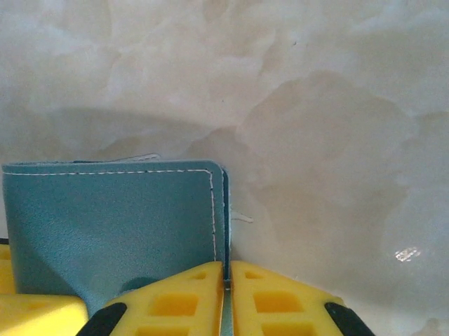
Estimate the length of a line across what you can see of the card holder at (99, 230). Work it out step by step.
Real size ≈ 7.6 cm
Edge pixels: (9, 239), (229, 235)
Size in pixels = √((229 − 9)² + (239 − 235)²) = 220 px
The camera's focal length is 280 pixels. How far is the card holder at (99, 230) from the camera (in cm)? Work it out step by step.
Distance = focal length × real size ÷ size in pixels = 280 × 7.6 ÷ 220 = 9.7 cm
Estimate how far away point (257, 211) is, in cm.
9.5
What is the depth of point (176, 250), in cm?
9.1
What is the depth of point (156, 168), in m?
0.086
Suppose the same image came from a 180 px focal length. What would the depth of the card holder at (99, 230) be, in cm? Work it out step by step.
Distance = focal length × real size ÷ size in pixels = 180 × 7.6 ÷ 220 = 6.2 cm
